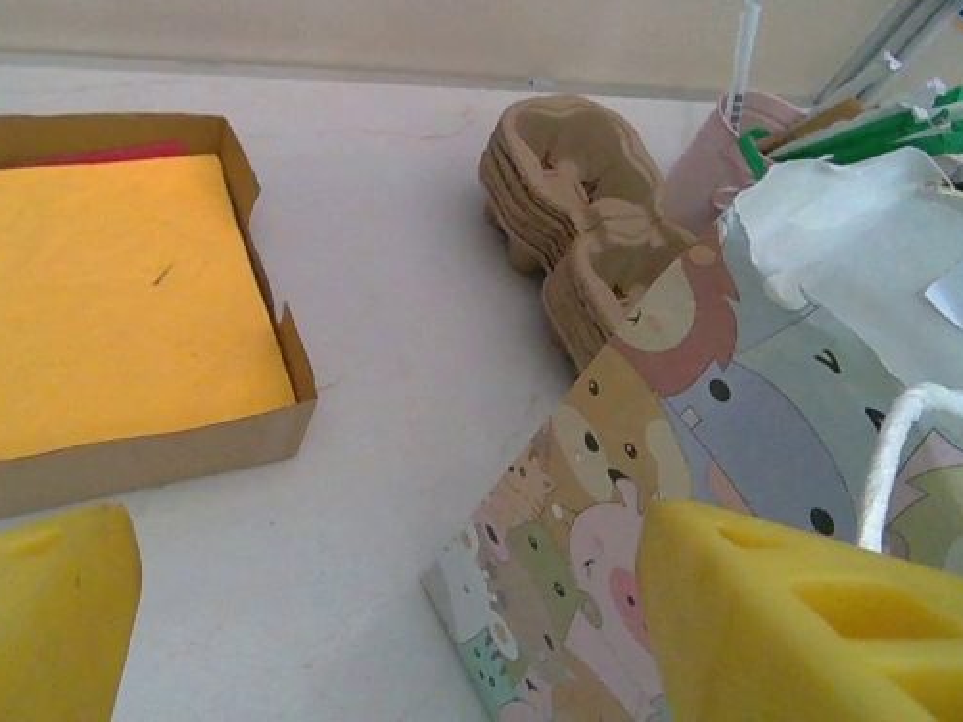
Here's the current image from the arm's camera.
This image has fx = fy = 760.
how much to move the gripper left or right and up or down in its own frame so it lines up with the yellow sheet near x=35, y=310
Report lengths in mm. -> The sideways and vertical offset from the gripper's axis to the yellow sheet near x=35, y=310 is 180 mm left and 120 mm down.
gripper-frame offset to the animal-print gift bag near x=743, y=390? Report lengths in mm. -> The gripper should go 87 mm right, 36 mm down and 82 mm forward.
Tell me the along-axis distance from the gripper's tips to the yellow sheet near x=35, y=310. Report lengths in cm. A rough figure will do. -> Around 27 cm to go.
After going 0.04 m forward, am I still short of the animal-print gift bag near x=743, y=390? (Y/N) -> Y
